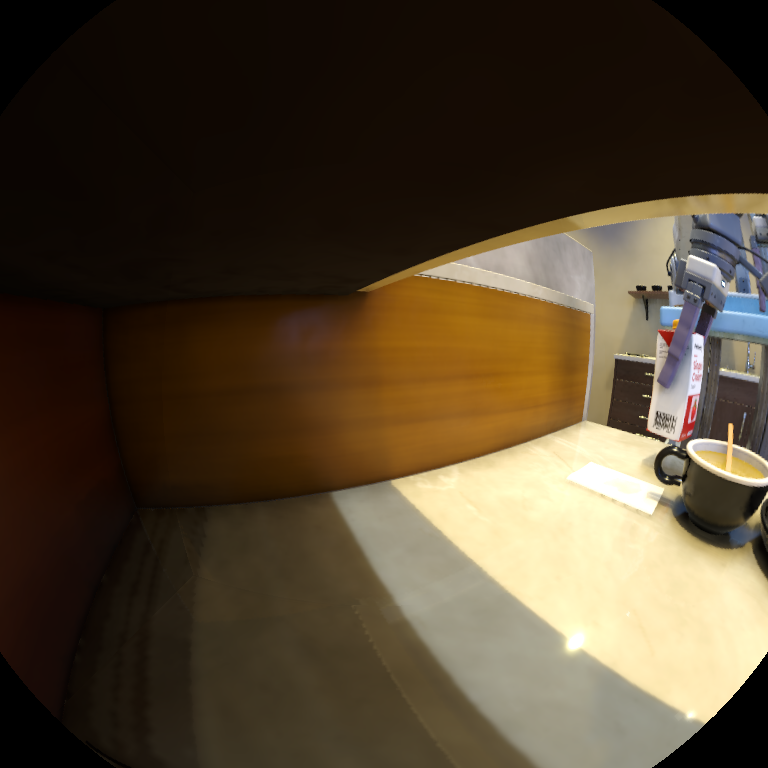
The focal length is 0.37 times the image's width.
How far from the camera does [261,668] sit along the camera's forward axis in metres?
0.071

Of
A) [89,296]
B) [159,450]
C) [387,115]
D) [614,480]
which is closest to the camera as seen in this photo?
[387,115]

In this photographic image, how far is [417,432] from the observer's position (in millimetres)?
272

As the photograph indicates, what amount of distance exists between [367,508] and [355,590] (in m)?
0.088

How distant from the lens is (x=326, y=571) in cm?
14.5

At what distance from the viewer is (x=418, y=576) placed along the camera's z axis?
0.466 feet

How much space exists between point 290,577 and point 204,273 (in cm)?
17.5

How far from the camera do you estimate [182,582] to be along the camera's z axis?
110 millimetres

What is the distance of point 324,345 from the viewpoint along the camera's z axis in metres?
0.221

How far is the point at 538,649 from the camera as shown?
77 mm

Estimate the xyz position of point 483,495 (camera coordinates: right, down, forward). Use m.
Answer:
(0.090, 0.101, 0.232)

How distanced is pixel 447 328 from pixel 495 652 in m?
0.259

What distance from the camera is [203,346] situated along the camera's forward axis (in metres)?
0.181

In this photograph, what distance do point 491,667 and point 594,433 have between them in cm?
41.4

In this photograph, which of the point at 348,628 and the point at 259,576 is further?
the point at 259,576

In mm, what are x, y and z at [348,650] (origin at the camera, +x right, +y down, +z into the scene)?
(-17, 125, 90)

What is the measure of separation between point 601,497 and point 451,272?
0.874 feet

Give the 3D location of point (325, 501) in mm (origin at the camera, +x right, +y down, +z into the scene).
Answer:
(-50, 101, 226)

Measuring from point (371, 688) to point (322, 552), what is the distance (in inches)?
3.98

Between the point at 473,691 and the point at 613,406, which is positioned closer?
the point at 473,691

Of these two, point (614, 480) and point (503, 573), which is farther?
point (614, 480)

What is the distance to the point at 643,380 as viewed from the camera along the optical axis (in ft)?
4.371

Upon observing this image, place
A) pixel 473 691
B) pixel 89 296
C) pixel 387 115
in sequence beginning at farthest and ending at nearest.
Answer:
pixel 89 296
pixel 473 691
pixel 387 115
